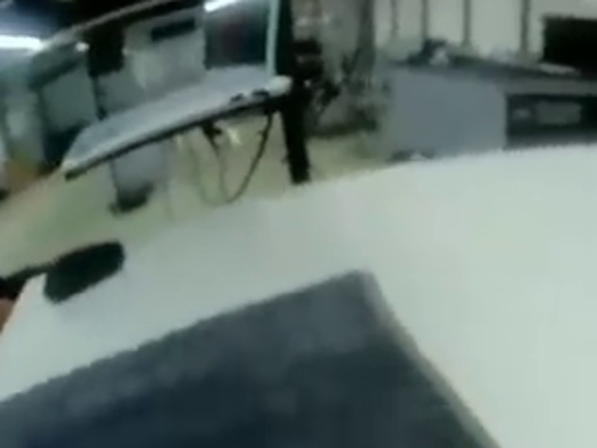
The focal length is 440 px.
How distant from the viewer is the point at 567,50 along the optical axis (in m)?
2.645

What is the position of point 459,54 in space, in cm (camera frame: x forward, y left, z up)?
(257.5, -95.0, 115.5)

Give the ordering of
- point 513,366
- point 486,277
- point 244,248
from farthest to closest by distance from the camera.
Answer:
1. point 244,248
2. point 486,277
3. point 513,366

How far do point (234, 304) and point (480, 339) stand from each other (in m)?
0.176

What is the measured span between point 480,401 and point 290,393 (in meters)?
0.102

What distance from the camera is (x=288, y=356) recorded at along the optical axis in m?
0.253

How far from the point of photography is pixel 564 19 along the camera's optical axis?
8.562ft

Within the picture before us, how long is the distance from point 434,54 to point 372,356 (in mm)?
2636

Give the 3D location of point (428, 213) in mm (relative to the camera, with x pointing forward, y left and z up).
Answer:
(413, -125, 12)

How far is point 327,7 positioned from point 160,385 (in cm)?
498.7

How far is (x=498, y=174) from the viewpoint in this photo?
0.502 meters

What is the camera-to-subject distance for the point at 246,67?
56.5 cm

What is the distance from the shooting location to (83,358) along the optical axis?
29.9cm

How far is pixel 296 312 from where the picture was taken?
11.55 inches

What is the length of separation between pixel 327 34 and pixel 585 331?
16.105 feet

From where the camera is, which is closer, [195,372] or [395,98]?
[195,372]

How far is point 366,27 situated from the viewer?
185.63 inches

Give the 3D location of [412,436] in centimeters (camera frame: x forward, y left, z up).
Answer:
(18.0, -5.1, -9.8)

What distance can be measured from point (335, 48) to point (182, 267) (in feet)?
15.587

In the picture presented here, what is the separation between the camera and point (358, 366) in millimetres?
233

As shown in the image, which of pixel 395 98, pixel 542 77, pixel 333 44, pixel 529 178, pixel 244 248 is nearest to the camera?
pixel 244 248

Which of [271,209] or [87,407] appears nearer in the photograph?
[87,407]

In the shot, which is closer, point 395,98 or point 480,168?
point 480,168
